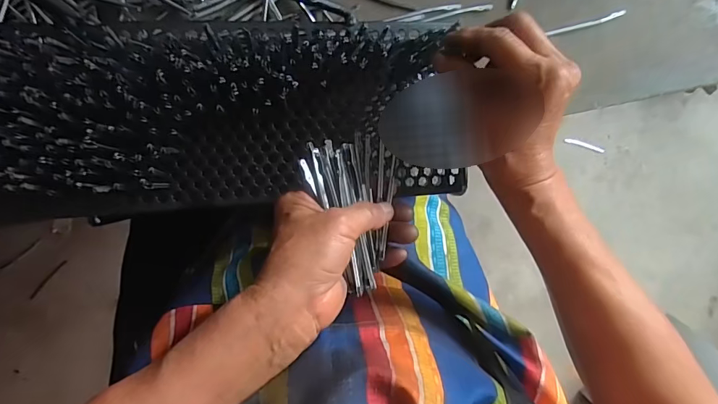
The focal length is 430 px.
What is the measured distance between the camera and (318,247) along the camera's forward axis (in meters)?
0.27

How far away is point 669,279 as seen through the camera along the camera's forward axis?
1.05m

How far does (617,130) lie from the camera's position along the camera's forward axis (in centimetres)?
102.7

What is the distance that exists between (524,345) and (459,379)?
15.7cm

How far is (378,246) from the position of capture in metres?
0.33

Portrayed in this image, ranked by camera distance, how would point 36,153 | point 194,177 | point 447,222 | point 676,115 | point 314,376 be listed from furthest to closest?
point 676,115 → point 447,222 → point 194,177 → point 36,153 → point 314,376

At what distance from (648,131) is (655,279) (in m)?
0.36

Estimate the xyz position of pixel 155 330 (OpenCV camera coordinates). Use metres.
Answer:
(-0.177, 0.112, 0.373)

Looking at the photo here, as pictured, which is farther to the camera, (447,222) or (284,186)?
(447,222)

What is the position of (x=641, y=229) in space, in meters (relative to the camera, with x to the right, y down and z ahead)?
(0.697, 0.067, 1.055)

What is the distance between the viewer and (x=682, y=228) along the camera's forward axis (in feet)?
3.49

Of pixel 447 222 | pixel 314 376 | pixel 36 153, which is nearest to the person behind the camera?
pixel 314 376

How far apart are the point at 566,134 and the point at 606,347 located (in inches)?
33.06

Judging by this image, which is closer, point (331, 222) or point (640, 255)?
point (331, 222)

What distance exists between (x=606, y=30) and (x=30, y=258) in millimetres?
1080

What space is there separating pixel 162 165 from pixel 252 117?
0.08m

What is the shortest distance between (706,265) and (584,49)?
3.007ft

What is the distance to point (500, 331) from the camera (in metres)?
0.43

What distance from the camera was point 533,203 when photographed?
300mm

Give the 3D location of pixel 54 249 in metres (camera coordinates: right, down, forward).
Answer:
(-0.636, 0.099, 0.894)

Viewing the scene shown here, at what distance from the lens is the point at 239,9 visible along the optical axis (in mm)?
421

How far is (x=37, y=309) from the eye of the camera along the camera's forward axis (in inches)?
36.00
